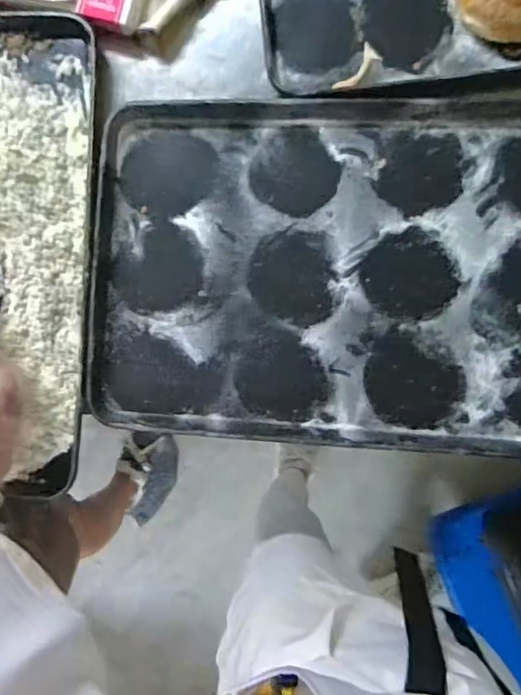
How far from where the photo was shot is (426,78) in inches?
25.48

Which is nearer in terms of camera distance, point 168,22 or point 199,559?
point 168,22

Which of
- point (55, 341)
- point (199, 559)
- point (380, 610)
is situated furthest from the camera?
point (199, 559)

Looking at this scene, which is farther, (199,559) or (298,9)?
(199,559)

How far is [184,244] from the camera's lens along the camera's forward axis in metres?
0.679

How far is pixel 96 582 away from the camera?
1.409 meters

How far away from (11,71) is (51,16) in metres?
0.085

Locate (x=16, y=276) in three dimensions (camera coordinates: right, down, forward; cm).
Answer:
(-30.5, -9.1, 66.5)

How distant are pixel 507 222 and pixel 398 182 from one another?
13.1 cm

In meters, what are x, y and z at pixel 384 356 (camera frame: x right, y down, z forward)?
(0.140, 0.005, 0.679)

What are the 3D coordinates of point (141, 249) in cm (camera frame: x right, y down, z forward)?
(-15.1, -12.6, 67.9)

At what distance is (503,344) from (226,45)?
0.487 m

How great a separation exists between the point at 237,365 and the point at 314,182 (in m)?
0.239

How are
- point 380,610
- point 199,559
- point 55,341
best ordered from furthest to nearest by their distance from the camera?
point 199,559 → point 55,341 → point 380,610

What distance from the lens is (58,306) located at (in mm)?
661

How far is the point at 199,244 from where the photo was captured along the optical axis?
0.678m

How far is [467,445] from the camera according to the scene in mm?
665

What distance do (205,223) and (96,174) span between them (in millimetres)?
144

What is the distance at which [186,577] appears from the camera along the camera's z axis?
1.439m

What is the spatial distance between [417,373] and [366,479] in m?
0.803

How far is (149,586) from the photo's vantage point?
56.34 inches

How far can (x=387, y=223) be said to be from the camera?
0.672 m

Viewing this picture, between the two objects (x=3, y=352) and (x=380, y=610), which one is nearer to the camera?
(x=380, y=610)
